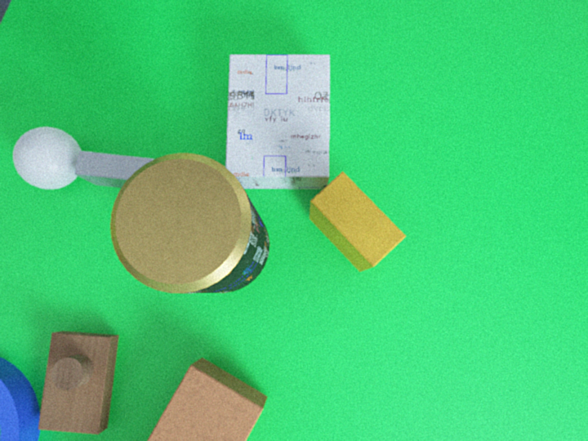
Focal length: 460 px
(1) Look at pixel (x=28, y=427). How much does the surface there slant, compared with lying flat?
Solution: 90°
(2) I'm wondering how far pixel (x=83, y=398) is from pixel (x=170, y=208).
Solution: 0.173 m
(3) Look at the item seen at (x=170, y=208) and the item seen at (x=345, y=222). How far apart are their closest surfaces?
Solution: 0.031 m
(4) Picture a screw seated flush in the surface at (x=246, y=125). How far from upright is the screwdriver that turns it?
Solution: 0°
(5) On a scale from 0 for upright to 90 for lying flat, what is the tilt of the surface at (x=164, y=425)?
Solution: 90°
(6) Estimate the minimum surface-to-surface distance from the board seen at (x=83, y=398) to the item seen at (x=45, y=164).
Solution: 0.098 m
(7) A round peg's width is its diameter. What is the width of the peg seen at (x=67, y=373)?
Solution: 0.020 m
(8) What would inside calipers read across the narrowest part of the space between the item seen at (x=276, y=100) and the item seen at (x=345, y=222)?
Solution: 0.007 m
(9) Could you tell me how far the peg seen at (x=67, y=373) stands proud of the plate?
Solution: 0.015 m
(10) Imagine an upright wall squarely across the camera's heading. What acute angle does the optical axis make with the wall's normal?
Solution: 81°
